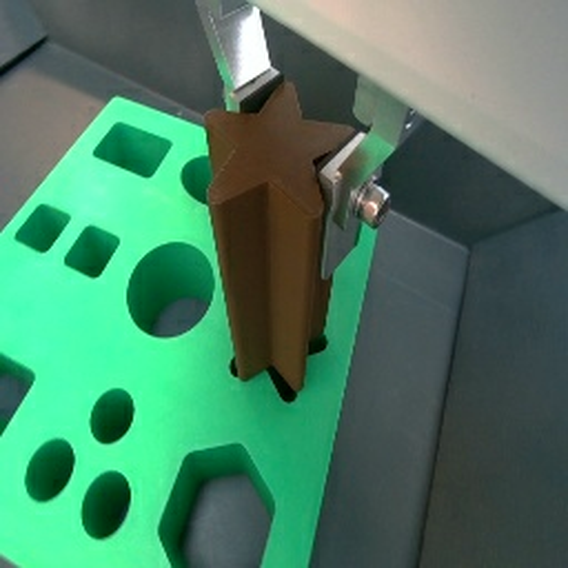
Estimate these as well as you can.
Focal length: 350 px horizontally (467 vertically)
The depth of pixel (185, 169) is 260mm.
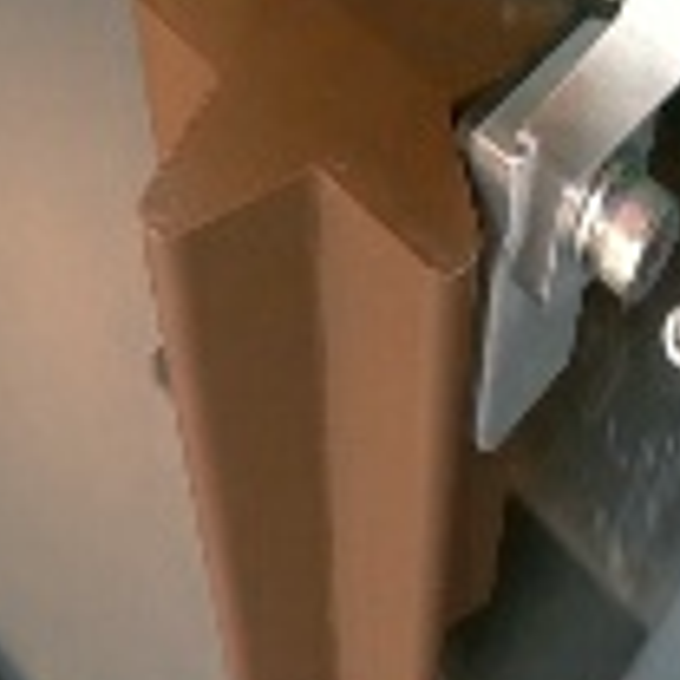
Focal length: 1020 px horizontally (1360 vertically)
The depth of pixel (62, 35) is 306mm.
